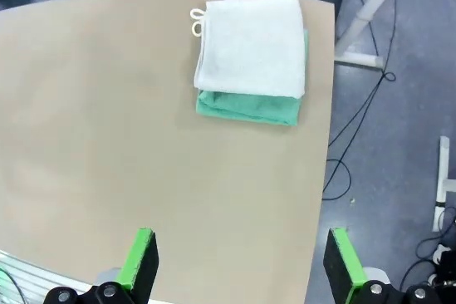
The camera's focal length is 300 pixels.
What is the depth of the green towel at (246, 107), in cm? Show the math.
Actual size ~ 17.0 cm
Endpoints: (196, 104), (298, 111)
Size in pixels = sqrt((298 - 196)**2 + (111 - 104)**2) = 102 px
Depth = focal length * actual size / size in pixels = 300 * 17.0 / 102 = 50.0 cm
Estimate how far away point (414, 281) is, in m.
1.337
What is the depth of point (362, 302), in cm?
8.7
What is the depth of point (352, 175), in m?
1.368
